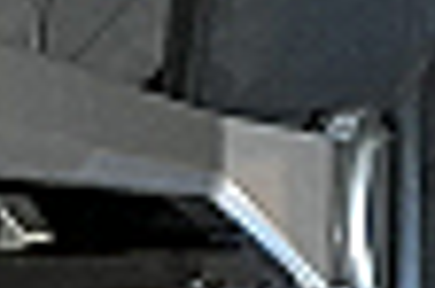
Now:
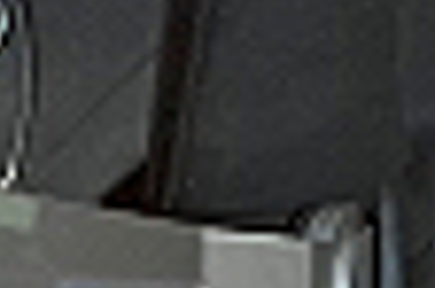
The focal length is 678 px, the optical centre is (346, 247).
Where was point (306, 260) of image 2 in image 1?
[325, 158]
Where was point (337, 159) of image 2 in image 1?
[356, 66]
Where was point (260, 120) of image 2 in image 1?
[277, 27]
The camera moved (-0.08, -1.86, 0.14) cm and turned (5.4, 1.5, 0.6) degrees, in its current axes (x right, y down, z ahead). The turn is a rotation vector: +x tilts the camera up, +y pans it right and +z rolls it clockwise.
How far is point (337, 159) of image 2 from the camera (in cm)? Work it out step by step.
Same point in image 1: (356, 66)
Lens distortion: small
Corrected for the turn = (356, 66) rotated by (-5.4, -1.5, -0.6) degrees = (337, 133)
Parallax in y = 133 - 159 = -26 px
Pixels from centre = 133 - 247 = -114 px
Depth = (focal length × move down - pixels from centre × move ahead) / parallax = (678 × (-1.86) - (-114) × 0.14) / (-26) = (-1261.08 - (-15.96)) / (-26) = -1245.12 / (-26) = 47.9 cm
